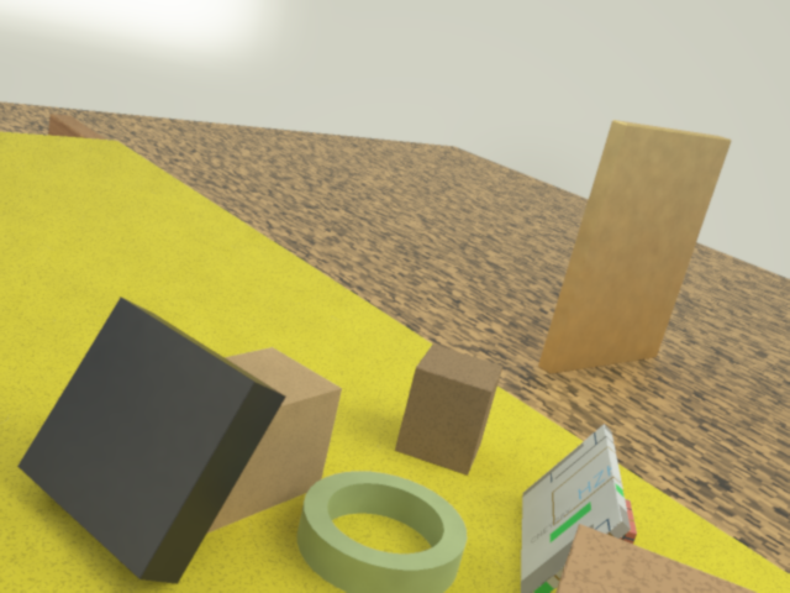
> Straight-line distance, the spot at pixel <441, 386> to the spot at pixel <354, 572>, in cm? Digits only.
18.9
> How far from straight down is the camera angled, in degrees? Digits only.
72
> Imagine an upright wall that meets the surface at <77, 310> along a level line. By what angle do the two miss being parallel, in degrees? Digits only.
90
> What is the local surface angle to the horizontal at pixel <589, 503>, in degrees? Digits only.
60
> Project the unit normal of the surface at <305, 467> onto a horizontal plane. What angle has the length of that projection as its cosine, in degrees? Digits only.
0
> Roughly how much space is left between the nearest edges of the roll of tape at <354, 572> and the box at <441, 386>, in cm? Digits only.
7.7
